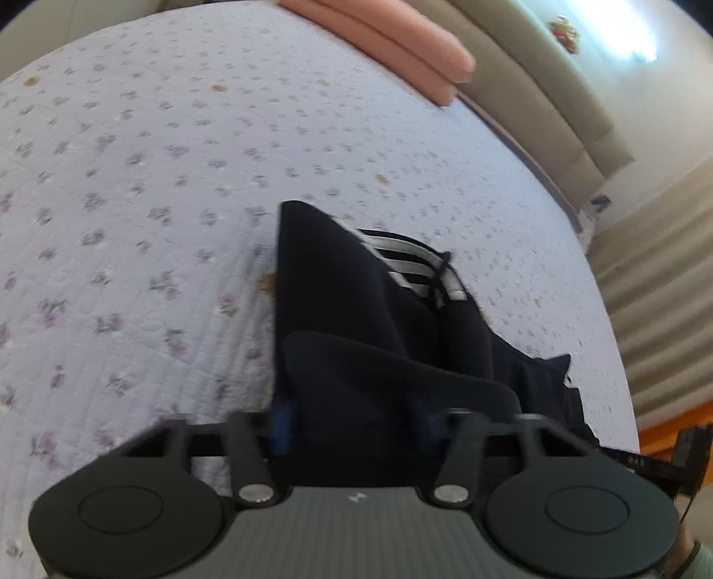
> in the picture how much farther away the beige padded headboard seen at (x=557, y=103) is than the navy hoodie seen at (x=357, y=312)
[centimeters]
97.8 cm
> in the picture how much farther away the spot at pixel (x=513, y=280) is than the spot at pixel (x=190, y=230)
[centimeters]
27.8 cm
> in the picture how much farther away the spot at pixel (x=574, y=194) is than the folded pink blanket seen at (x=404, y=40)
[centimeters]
83.3 cm
